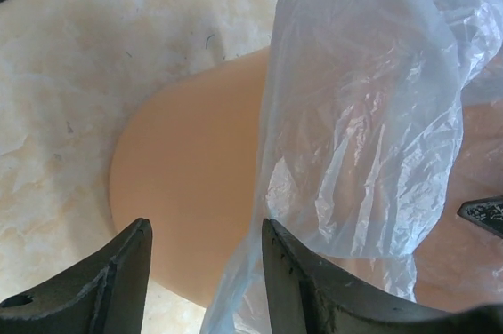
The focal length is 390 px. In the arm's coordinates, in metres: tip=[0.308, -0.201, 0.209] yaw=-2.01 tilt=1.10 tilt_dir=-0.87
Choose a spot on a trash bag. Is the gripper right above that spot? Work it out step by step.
Trash bag: pixel (392, 46)
Where the gripper would land: (45, 217)
Offset right in the picture ≈ 0.031 m
Offset up in the picture ≈ 0.062 m
Picture right, in the arm's axes = (cos(yaw), sin(yaw)) = (cos(-2.01), sin(-2.01)) = (-0.425, -0.905)
Picture up, in the arm's axes = (-sin(yaw), cos(yaw)) = (0.905, -0.425)
Move = offset right * picture right + offset up * picture up = 0.031 * (-0.425, -0.905) + 0.062 * (0.905, -0.425) = (0.043, -0.054) m
New position = tip + move = (0.308, -0.201) + (0.043, -0.054) = (0.351, -0.255) m
Distance to move = sqrt(0.043^2 + (-0.054)^2) = 0.069 m
Lined up (within 0.02 m)? 0.069 >= 0.02, so no
